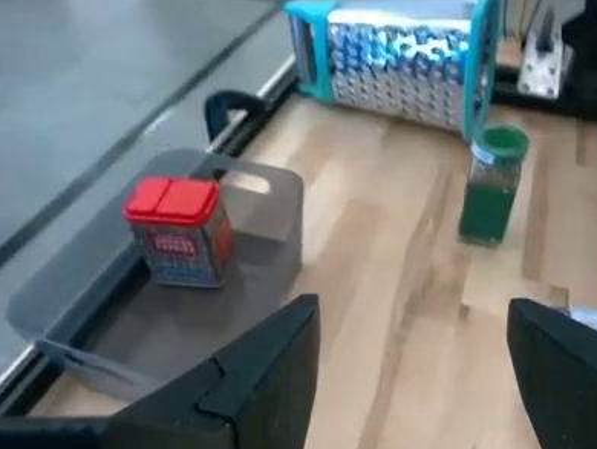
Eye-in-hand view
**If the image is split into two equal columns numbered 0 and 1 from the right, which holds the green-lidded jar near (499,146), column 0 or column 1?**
Column 0.

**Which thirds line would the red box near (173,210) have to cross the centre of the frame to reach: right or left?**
Right.

